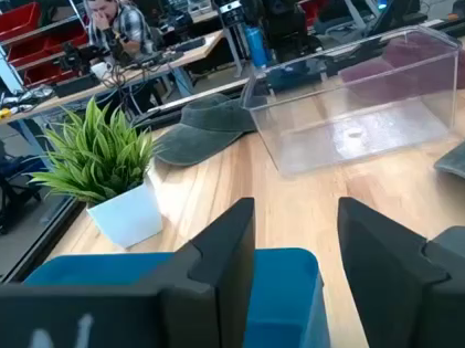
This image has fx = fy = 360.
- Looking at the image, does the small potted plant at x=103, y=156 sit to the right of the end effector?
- no
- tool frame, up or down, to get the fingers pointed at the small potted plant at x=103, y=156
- down
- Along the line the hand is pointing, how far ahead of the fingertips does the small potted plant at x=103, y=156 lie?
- 25.4 cm
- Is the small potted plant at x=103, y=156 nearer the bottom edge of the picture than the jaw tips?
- no
